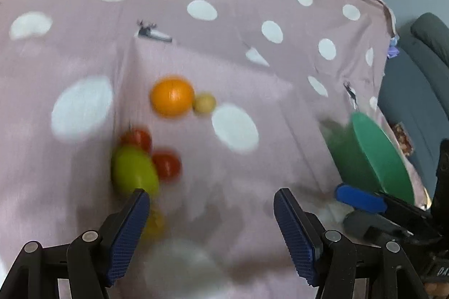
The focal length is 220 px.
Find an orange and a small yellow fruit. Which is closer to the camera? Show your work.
Orange: at (172, 94), depth ~ 21.7 cm
Small yellow fruit: at (204, 102), depth ~ 25.8 cm
Depths: 21.7 < 25.8
Answer: orange
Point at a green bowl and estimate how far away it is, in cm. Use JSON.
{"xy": [369, 163], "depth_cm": 23.2}
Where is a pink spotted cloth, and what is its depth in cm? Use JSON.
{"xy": [40, 70], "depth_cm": 18.8}
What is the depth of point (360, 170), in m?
0.245
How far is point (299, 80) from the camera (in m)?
0.467
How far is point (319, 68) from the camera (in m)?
0.571
